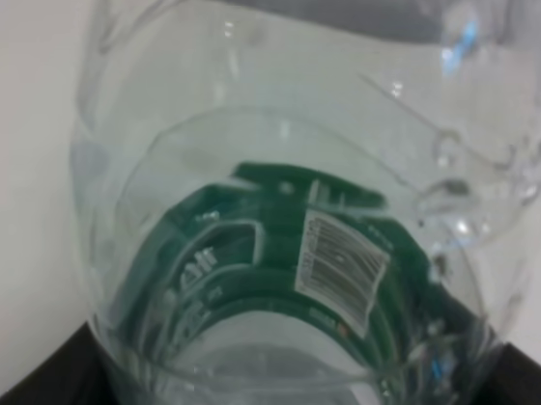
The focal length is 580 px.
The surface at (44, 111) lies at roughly twenty-four centimetres from the camera.
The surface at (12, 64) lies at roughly twenty-seven centimetres from the camera.
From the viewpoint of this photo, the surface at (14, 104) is twenty-five centimetres away.
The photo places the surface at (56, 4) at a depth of thirty-one centimetres.
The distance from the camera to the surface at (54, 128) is twenty-four centimetres.
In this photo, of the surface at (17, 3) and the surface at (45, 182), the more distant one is the surface at (17, 3).
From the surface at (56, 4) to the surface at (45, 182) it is fifteen centimetres.
